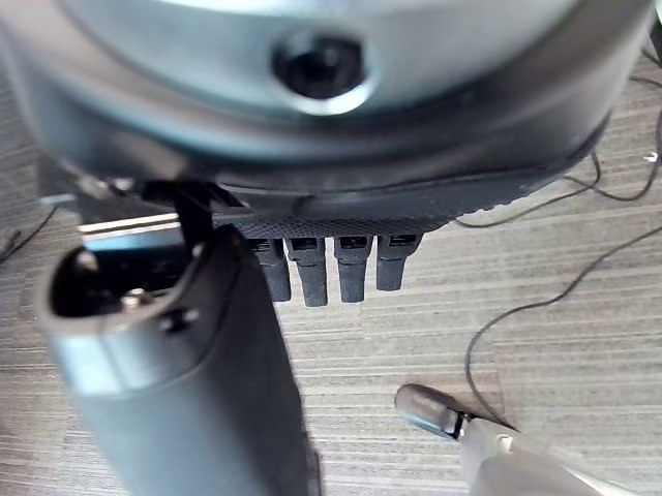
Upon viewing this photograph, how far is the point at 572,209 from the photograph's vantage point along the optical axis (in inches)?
24.81

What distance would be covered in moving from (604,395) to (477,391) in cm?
21.5

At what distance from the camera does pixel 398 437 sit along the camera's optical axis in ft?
2.086

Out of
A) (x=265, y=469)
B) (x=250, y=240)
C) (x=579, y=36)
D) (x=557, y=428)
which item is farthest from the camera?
(x=557, y=428)

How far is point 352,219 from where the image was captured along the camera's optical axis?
0.084 meters

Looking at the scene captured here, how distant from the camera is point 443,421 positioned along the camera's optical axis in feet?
1.932

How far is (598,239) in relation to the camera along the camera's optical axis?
609mm

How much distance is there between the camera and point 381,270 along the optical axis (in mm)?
172

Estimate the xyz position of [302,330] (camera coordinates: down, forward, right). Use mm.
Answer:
(163, 727, -65)

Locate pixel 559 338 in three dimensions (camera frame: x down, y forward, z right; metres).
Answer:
(0.150, 0.601, 0.438)

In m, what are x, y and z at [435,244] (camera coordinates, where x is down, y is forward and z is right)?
(-0.034, 0.682, 0.230)

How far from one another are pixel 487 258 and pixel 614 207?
0.255m

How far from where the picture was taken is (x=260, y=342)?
0.210ft

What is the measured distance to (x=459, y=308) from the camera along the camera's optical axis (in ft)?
2.137

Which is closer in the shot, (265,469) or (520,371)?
(265,469)

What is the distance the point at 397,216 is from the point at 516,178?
0.025m

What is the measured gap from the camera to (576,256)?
24.14 inches

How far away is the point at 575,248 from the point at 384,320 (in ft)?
1.317

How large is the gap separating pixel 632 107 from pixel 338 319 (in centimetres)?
75.1

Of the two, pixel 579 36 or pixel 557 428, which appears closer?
pixel 579 36

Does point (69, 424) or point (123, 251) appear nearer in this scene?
point (123, 251)

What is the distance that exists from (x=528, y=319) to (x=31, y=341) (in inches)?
54.04

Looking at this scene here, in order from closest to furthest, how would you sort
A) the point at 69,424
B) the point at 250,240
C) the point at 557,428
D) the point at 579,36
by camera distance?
the point at 579,36 → the point at 250,240 → the point at 557,428 → the point at 69,424
